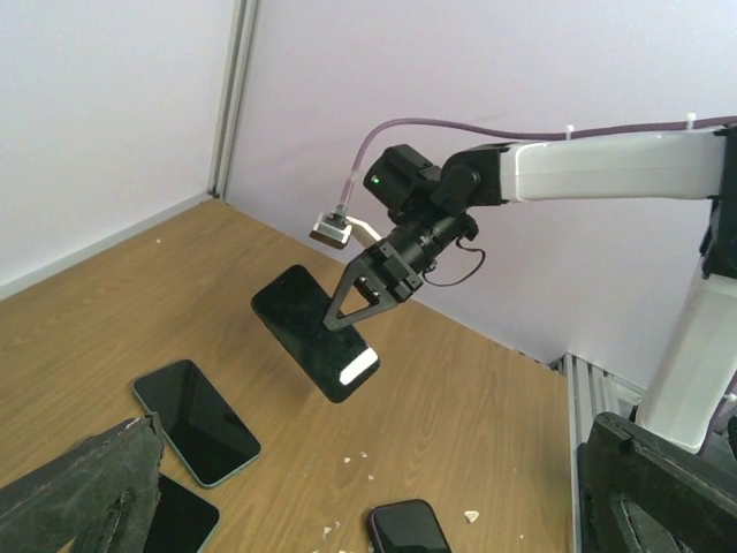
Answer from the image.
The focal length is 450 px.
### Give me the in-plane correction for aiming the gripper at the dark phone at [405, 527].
right 38 millimetres; down 344 millimetres

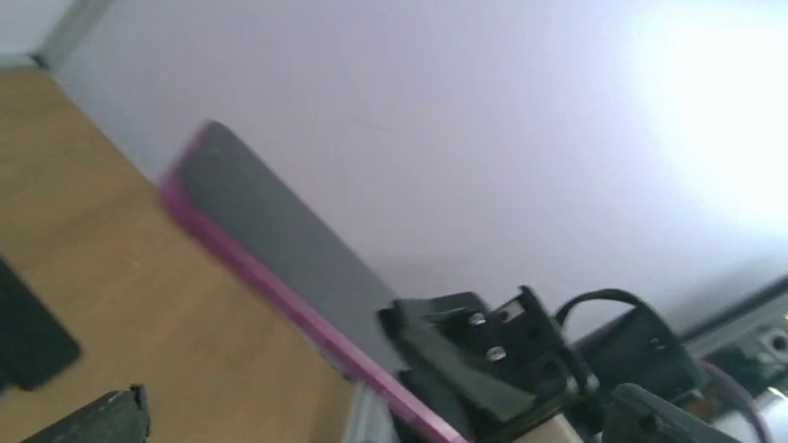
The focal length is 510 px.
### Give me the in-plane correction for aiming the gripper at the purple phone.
left 46 millimetres; up 14 millimetres

